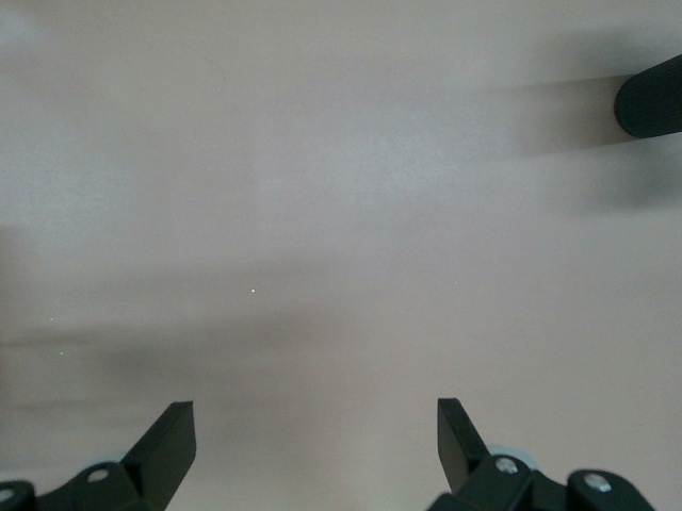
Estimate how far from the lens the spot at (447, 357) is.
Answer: Roughly 648 millimeters.
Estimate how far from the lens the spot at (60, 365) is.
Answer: Roughly 638 millimeters.
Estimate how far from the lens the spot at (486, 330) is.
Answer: Roughly 644 millimeters.
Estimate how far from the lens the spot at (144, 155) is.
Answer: Roughly 601 millimeters.
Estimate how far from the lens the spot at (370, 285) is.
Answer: Roughly 632 millimeters.
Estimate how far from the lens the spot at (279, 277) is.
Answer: Roughly 628 millimeters.
